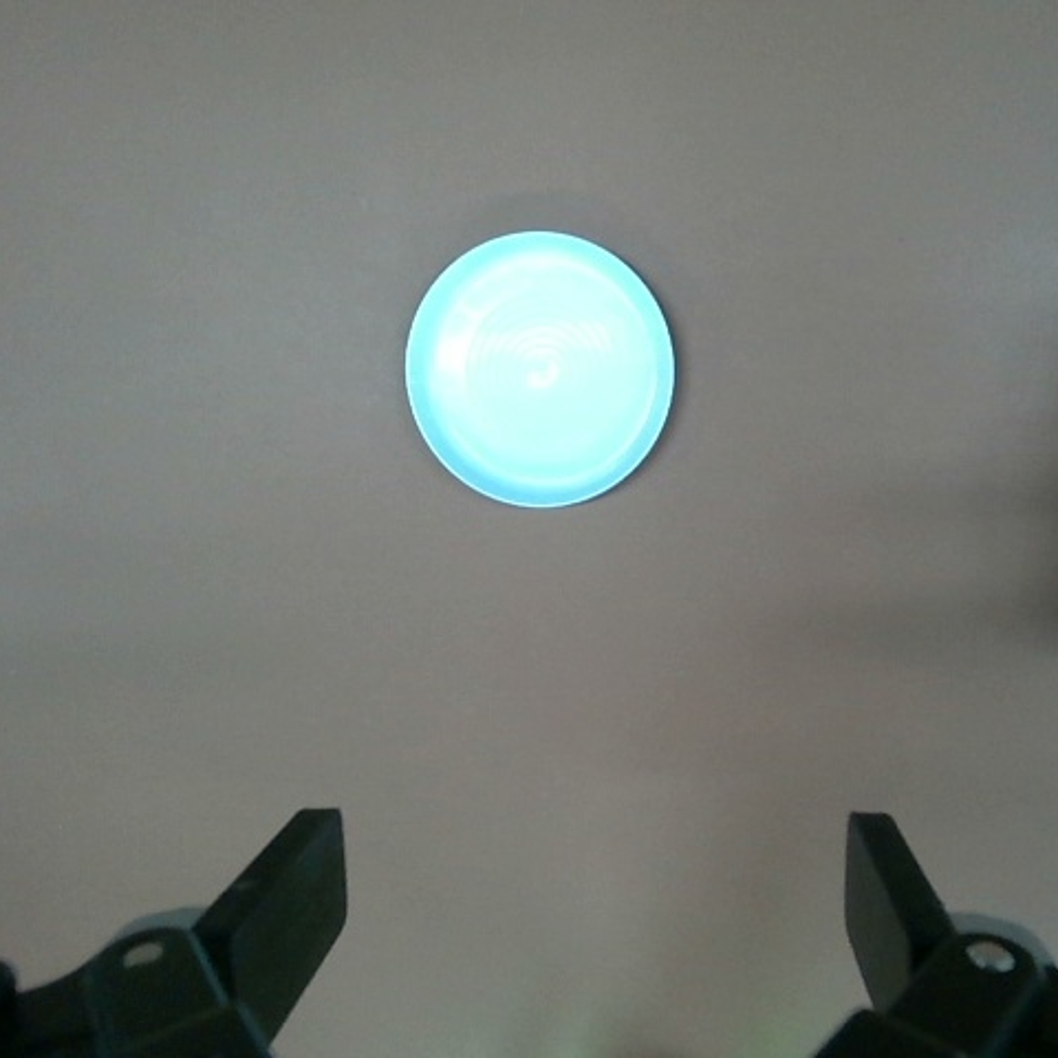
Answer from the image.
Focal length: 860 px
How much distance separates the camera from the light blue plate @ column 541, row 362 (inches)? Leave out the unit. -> 23.2
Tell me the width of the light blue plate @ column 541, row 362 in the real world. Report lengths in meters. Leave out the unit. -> 0.184
